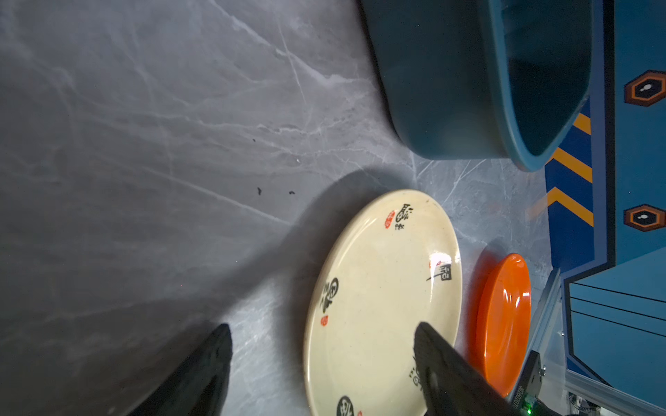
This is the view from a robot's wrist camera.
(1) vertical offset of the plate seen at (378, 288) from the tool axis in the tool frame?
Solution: The TCP, moving up or down in the end effector's frame to center on the plate seen at (378, 288), needs to go 0.030 metres down.
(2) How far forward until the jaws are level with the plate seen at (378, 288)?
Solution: The remaining forward travel before the fingers are even with the plate seen at (378, 288) is 0.055 metres.
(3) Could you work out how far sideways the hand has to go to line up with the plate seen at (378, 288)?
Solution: The lateral offset of the plate seen at (378, 288) from the gripper fingertips is 0.038 metres right.
